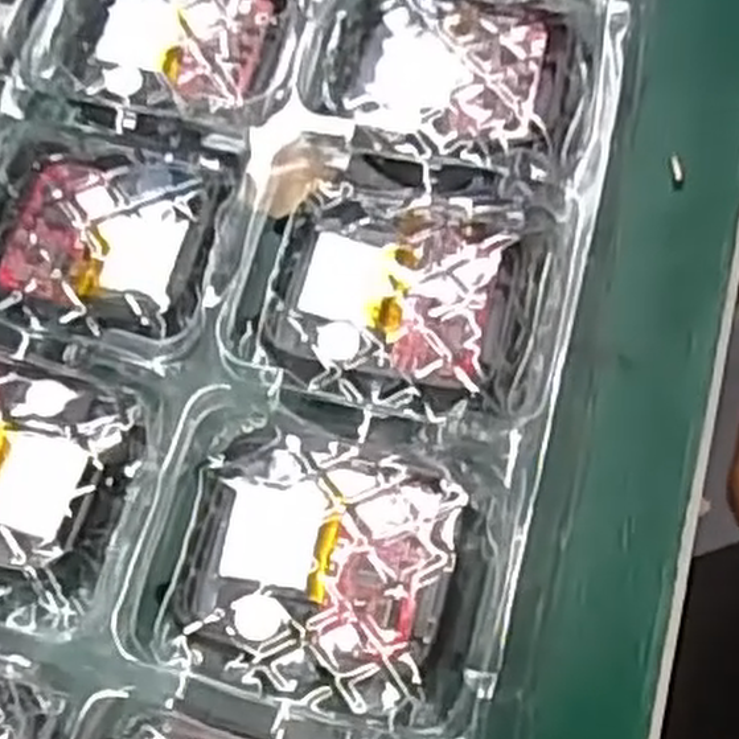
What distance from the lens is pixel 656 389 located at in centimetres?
19.0

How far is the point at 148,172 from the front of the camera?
19.2 centimetres

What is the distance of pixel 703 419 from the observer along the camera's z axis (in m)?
0.187

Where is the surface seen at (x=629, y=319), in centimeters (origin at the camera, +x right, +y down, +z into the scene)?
(4.6, -0.8, 19.6)

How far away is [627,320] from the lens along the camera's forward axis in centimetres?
19.6

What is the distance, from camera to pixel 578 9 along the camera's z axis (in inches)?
8.19

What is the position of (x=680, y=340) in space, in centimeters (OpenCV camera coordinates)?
(5.4, -0.4, 19.3)

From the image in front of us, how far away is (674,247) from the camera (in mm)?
200

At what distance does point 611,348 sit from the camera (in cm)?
19.4

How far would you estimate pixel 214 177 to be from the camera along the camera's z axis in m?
0.192

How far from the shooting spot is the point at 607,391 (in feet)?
0.625
